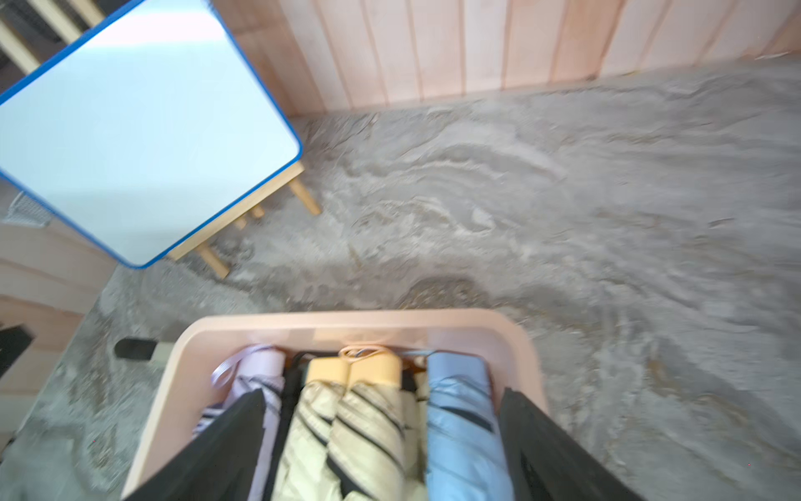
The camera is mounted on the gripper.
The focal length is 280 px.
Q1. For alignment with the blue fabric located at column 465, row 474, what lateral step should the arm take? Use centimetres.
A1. Right by 5.5 cm.

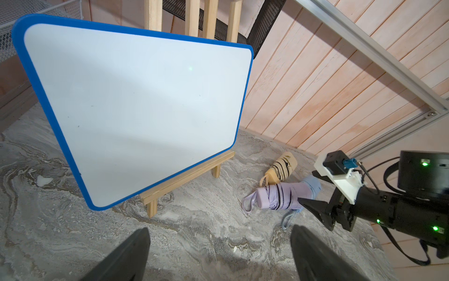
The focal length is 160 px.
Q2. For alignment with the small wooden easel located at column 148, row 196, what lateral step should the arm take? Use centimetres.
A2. Left by 11.2 cm.

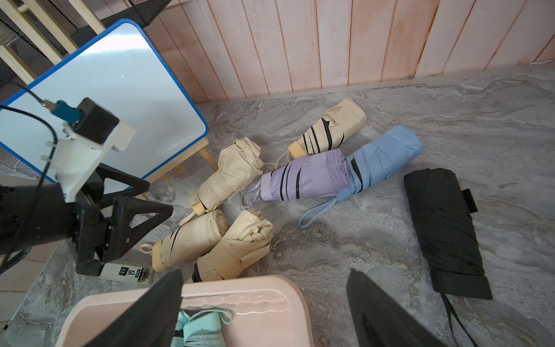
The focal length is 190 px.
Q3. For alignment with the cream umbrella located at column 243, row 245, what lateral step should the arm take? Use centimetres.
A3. Left by 3.8 cm.

